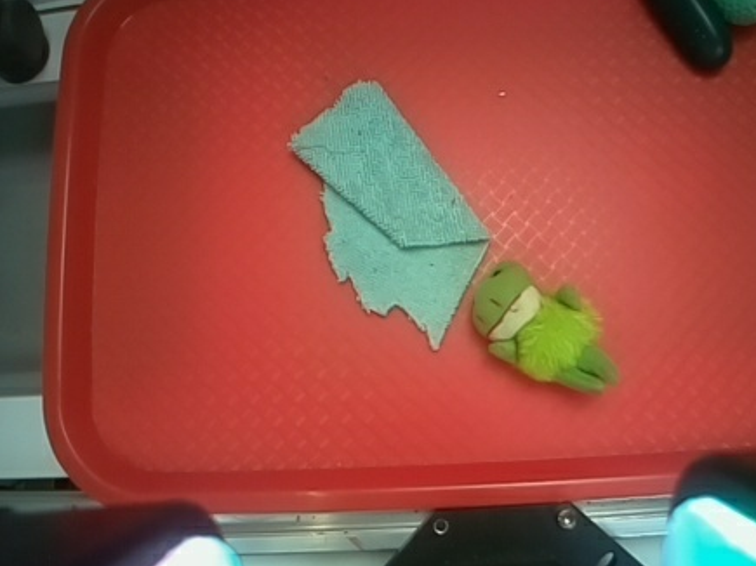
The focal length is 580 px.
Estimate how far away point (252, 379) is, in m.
0.29
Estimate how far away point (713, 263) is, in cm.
29.2
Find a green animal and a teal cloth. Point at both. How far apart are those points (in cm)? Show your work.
Green animal: at (546, 334), depth ≈ 26.1 cm
Teal cloth: at (407, 238), depth ≈ 28.8 cm
Difference across the image ≈ 8.1 cm
Depth difference = 28.8 - 26.1 = 2.7 cm
Distance = sqrt(difference across the image^2 + depth difference^2) = sqrt(8.1^2 + 2.7^2) = 8.5 cm
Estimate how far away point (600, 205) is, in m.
0.29
